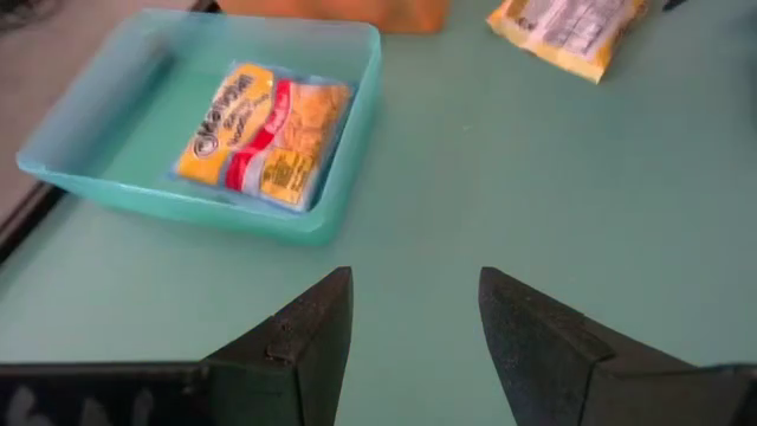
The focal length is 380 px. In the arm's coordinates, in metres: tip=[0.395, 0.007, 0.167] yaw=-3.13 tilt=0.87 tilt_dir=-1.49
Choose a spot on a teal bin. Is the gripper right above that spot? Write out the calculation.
Teal bin: pixel (103, 148)
Spot straight below the gripper: (418, 371)
Offset right in the image ≈ -0.287 m
Offset up in the image ≈ 0.194 m
Image right, in the arm's axes = (cos(yaw), sin(yaw)) = (cos(-3.13), sin(-3.13)) = (-1.000, -0.012)
Image up, in the arm's axes = (-sin(yaw), cos(yaw)) = (0.012, -1.000)
Move = offset right × image right + offset up × image up = -0.287 × (-1.000, -0.012) + 0.194 × (0.012, -1.000) = (0.289, -0.191) m
Goal = tip + move = (0.395, 0.007) + (0.289, -0.191) = (0.684, -0.184) m
Distance to move = √(0.289² + (-0.191)²) = 0.346 m
Lined up (within 0.02 m)? 0.346 ≥ 0.02, so no
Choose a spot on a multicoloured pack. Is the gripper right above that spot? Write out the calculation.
Multicoloured pack: pixel (264, 141)
Spot straight below the gripper: (418, 371)
Offset right in the image ≈ -0.115 m
Offset up in the image ≈ 0.164 m
Image right, in the arm's axes = (cos(yaw), sin(yaw)) = (cos(-3.13), sin(-3.13)) = (-1.000, -0.012)
Image up, in the arm's axes = (-sin(yaw), cos(yaw)) = (0.012, -1.000)
Move = offset right × image right + offset up × image up = -0.115 × (-1.000, -0.012) + 0.164 × (0.012, -1.000) = (0.117, -0.163) m
Goal = tip + move = (0.395, 0.007) + (0.117, -0.163) = (0.512, -0.156) m
Distance to move = √(0.117² + (-0.163)²) = 0.201 m
Lined up (within 0.02 m)? 0.201 ≥ 0.02, so no
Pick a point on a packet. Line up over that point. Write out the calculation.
Packet: pixel (569, 31)
Spot straight below the gripper: (418, 371)
Offset right in the image ≈ 0.154 m
Offset up in the image ≈ 0.291 m
Image right, in the arm's axes = (cos(yaw), sin(yaw)) = (cos(-3.13), sin(-3.13)) = (-1.000, -0.012)
Image up, in the arm's axes = (-sin(yaw), cos(yaw)) = (0.012, -1.000)
Move = offset right × image right + offset up × image up = 0.154 × (-1.000, -0.012) + 0.291 × (0.012, -1.000) = (-0.151, -0.293) m
Goal = tip + move = (0.395, 0.007) + (-0.151, -0.293) = (0.244, -0.286) m
Distance to move = √((-0.151)² + (-0.293)²) = 0.330 m
Already lined up (within 0.02 m)? 0.330 ≥ 0.02, so no
